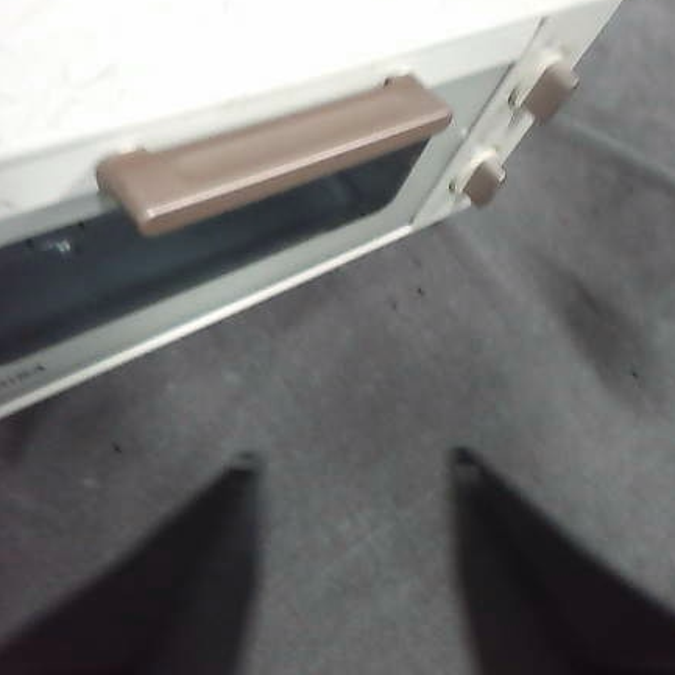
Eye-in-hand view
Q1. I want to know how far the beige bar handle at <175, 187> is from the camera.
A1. roughly 21.5 centimeters

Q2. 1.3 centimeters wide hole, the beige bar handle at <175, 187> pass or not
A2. no

